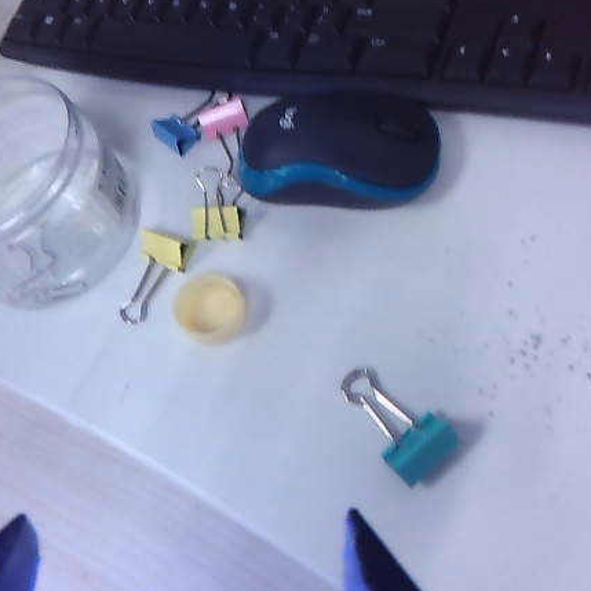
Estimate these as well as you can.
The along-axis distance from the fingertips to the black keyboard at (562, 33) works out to 10 inches.
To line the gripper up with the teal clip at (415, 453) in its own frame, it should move 3 inches to the right and 4 inches down.
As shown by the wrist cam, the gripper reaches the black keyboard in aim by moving up.
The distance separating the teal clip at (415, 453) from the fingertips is 6 inches.
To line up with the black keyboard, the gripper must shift right.
